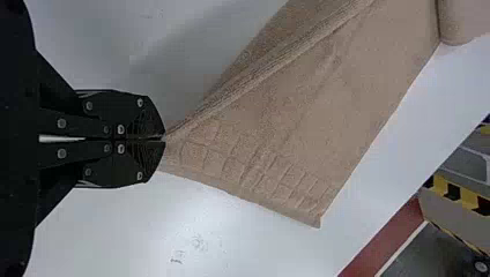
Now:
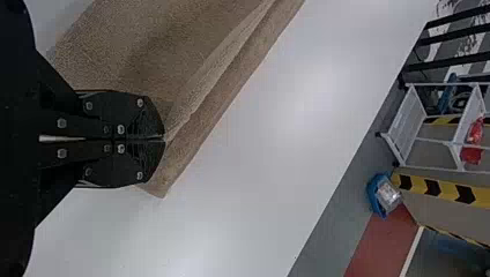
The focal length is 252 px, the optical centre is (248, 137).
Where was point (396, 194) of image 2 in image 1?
[417, 190]
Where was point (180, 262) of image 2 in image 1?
[283, 255]
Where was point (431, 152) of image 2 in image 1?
[464, 159]
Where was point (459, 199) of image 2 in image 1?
[477, 209]
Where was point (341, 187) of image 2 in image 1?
hidden
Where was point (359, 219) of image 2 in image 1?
hidden
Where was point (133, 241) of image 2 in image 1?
[261, 240]
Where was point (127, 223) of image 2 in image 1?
[262, 228]
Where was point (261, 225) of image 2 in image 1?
[339, 235]
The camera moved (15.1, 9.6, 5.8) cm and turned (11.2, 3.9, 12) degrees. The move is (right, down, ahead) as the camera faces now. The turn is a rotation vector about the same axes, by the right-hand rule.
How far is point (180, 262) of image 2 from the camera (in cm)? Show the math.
In image 1: (283, 255)
Lens distortion: small
With the camera's turn undone = (283, 255) rotated by (-11.2, -3.9, -12) degrees = (301, 310)
Parallax in x = 301 - 180 = 121 px
Pixels from centre = 301 - 248 = 53 px
Depth = (focal length * move right - pixels from centre * move ahead) / parallax = (252 * 15.1 - 53 * 5.8) / 121 = (3805.2 - 307.4) / 121 = 3497.8 / 121 = 28.9 cm
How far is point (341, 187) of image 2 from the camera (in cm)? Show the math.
In image 1: hidden, so can't triangulate
Estimated depth: about 176.7 cm
